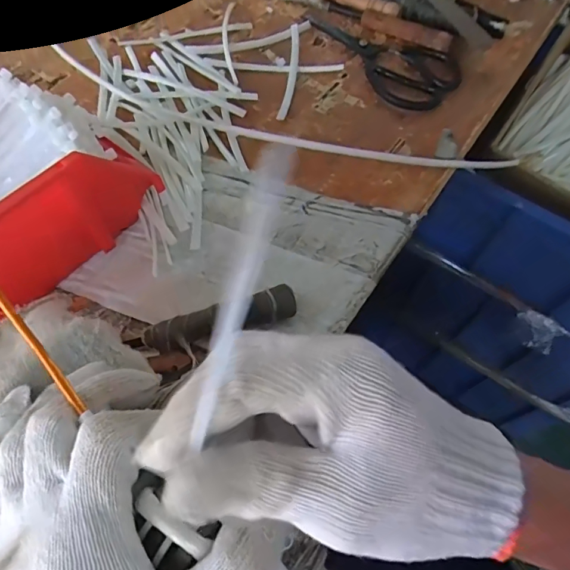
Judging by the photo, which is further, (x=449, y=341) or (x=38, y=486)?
(x=449, y=341)

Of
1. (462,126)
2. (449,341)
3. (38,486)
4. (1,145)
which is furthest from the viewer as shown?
(449,341)

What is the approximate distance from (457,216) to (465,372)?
1.735ft

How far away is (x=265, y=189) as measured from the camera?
0.480 metres

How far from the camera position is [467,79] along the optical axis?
0.589 m

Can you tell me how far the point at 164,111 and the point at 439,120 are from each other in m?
0.330

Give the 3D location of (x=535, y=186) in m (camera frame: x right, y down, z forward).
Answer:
(0.351, -0.138, 0.635)

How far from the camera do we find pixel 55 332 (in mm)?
282

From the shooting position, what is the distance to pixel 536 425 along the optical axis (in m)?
1.169

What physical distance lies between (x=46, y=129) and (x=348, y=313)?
306 mm

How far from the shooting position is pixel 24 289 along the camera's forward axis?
37.1 centimetres

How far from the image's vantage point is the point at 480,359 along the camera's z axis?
38.28 inches

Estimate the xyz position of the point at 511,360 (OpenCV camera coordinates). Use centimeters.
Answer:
(45.5, 15.1, 90.7)

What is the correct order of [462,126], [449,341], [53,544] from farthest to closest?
[449,341]
[462,126]
[53,544]

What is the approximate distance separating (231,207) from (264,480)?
0.344 metres

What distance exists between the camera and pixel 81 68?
0.568m

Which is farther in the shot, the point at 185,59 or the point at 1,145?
the point at 185,59

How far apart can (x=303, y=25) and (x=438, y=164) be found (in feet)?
0.948

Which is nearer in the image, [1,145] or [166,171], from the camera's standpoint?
[1,145]

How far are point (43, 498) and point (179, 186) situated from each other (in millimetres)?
346

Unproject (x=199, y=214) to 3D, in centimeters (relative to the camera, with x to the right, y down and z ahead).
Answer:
(-8.6, -7.0, 45.5)

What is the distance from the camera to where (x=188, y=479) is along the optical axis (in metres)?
0.158

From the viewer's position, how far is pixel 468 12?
2.059 feet
